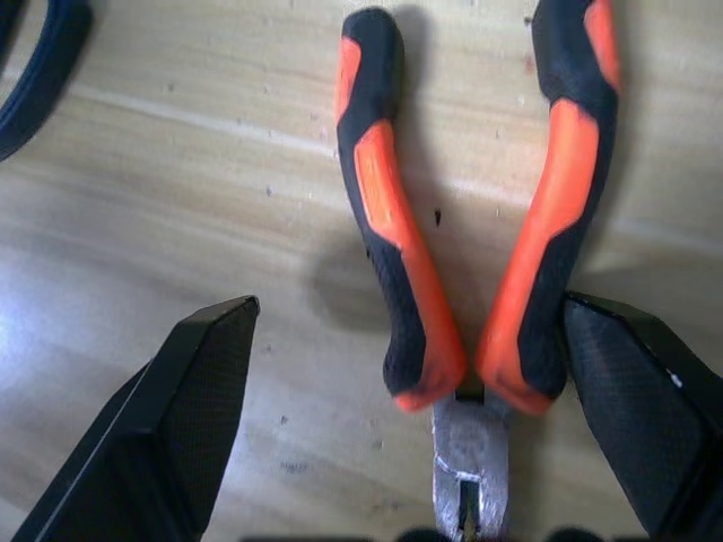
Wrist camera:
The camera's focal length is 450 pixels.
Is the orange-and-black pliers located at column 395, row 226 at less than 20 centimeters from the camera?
Yes.
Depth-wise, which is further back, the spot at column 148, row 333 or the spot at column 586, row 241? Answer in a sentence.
Between the spot at column 586, row 241 and the spot at column 148, row 333, the one that lies farther from the camera is the spot at column 148, row 333.
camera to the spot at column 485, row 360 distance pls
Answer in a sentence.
From the lens, the spot at column 485, row 360 is about 9.5 centimeters away.
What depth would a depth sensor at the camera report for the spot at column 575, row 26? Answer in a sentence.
The spot at column 575, row 26 lies at roughly 9.4 centimeters from the camera.
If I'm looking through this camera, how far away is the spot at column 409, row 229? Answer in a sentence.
The depth of the spot at column 409, row 229 is 10.1 centimeters.
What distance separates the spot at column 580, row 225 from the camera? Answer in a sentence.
The camera depth at the spot at column 580, row 225 is 9.3 centimeters.
